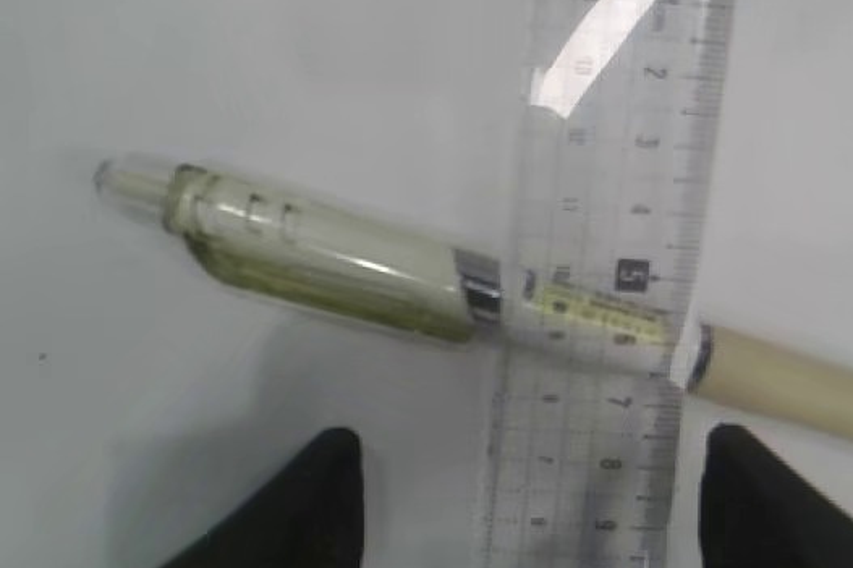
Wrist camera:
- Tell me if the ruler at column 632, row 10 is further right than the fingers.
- yes
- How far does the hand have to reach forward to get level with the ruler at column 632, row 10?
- 0.9 in
